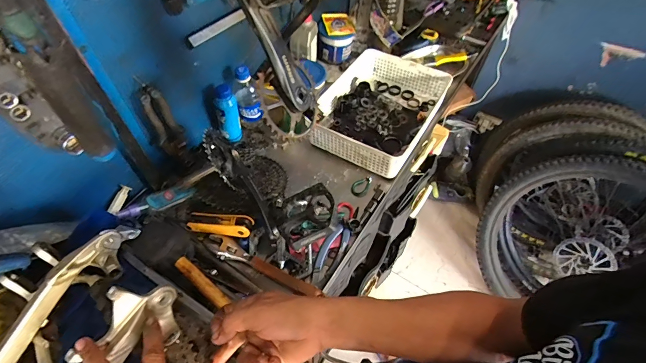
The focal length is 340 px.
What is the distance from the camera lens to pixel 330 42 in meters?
0.982

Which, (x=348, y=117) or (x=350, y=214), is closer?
(x=350, y=214)

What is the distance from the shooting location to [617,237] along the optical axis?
3.968 ft

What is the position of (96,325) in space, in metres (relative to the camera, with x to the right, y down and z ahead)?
(-0.295, 0.188, 0.446)

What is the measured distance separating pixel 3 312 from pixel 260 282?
36.1 centimetres

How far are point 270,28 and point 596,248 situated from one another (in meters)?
1.326

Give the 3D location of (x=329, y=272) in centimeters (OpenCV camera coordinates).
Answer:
(1.3, 17.1, 64.1)

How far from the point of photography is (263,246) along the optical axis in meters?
0.674

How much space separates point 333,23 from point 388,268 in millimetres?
909

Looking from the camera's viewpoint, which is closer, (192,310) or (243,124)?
(192,310)

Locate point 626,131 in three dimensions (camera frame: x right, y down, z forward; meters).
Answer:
(1.024, -0.169, 1.155)

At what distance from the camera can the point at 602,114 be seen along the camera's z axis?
120.1cm

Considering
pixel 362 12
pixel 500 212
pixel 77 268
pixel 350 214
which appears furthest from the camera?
pixel 500 212

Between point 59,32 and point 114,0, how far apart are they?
0.328ft

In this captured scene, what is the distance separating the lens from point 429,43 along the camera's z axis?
3.611ft

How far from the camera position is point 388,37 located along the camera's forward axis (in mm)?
944

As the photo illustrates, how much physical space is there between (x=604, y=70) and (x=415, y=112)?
2.902ft

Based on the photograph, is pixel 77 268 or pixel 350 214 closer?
pixel 77 268

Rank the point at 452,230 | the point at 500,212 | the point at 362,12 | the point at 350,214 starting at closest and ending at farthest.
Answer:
the point at 350,214, the point at 362,12, the point at 500,212, the point at 452,230

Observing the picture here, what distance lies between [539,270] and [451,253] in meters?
0.354

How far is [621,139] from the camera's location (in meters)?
1.138

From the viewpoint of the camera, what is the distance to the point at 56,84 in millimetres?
292

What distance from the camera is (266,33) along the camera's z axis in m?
0.470
